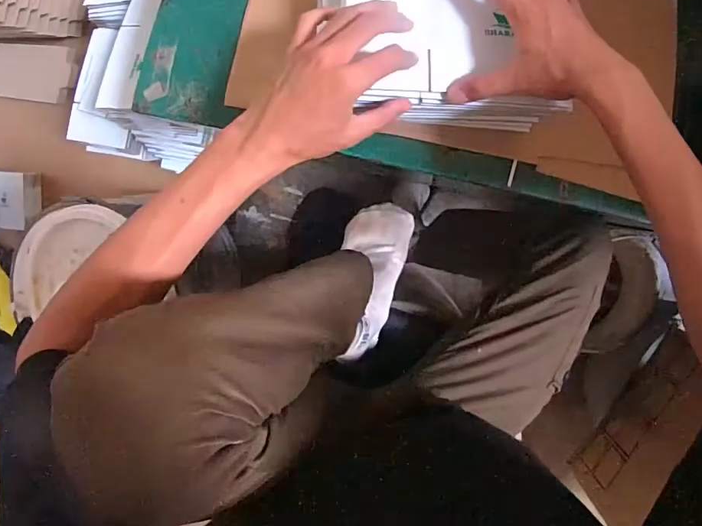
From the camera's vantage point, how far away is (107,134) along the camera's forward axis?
76.0 centimetres

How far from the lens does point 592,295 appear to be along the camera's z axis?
23.87 inches

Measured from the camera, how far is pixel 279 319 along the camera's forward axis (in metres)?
0.374

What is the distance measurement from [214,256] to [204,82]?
495 millimetres

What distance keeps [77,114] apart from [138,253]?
2.062 feet

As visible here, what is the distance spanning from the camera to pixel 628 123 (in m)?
0.274

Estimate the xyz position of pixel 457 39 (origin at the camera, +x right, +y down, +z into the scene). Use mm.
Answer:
(91, -194, 368)

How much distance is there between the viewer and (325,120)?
1.120 feet

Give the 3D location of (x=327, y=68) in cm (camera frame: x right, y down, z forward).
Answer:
(-1.9, -13.9, 31.9)

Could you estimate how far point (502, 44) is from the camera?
0.338 metres

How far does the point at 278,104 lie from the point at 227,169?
0.061 metres

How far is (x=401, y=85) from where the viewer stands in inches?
14.59

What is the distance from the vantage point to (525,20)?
31.8 cm

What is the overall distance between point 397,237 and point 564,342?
27.6 cm

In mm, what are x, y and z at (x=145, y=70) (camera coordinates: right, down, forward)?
(-244, -211, 474)

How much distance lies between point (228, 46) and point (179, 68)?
6.3 cm

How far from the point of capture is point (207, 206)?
332 millimetres
